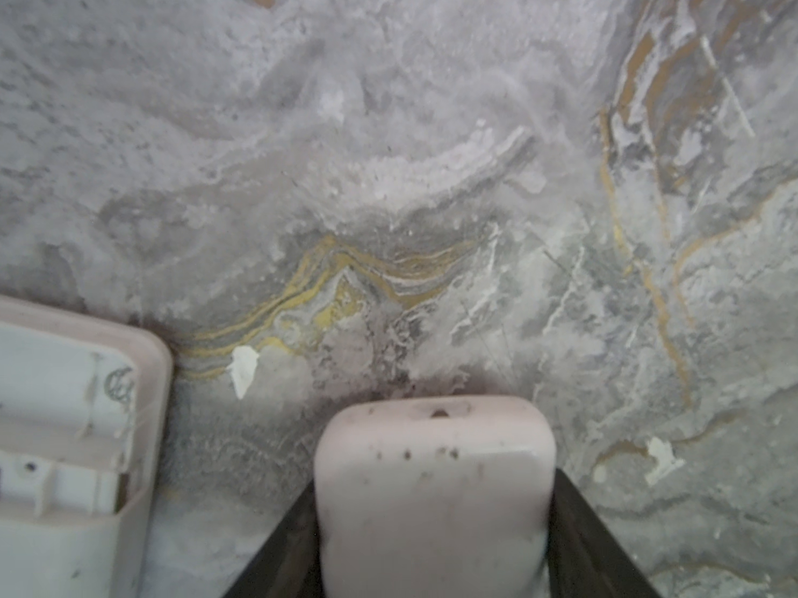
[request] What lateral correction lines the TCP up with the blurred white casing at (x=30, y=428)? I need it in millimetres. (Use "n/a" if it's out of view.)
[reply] 87 left
